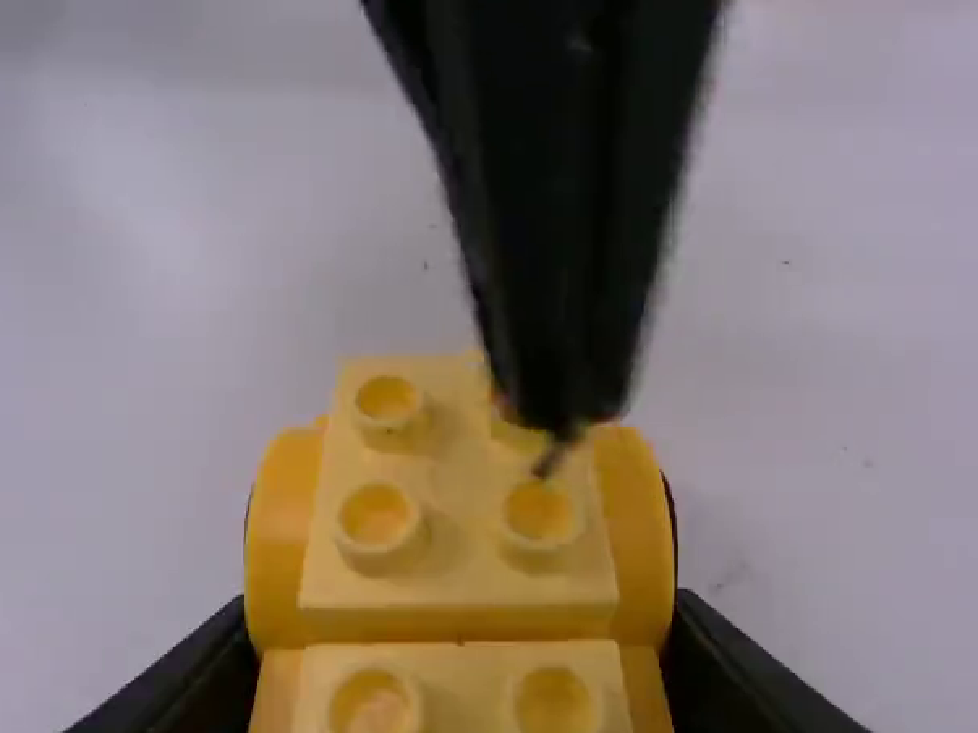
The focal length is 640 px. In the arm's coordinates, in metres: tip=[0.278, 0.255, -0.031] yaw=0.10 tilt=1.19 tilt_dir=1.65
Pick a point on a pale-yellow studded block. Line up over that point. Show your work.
Pale-yellow studded block: at (476, 707)
Where the gripper would land: (471, 628)
Offset right in the picture ≈ 0.000 m
Offset up in the picture ≈ -0.020 m
Picture right, in the arm's axes = (cos(yaw), sin(yaw)) = (cos(0.10), sin(0.10)) = (0.995, 0.100)
Picture up, in the arm's axes = (-sin(yaw), cos(yaw)) = (-0.100, 0.995)
Move = offset right · picture right + offset up · picture up = 0.000 · (0.995, 0.100) + (-0.020) · (-0.100, 0.995) = (0.002, -0.020) m
Goal = tip + move = (0.278, 0.255) + (0.002, -0.020) = (0.280, 0.235) m
Length of the move = √(0.002² + (-0.020)²) = 0.02010 m
Lined up already (within 0.02 m)? 0.02010 ≥ 0.02, so no
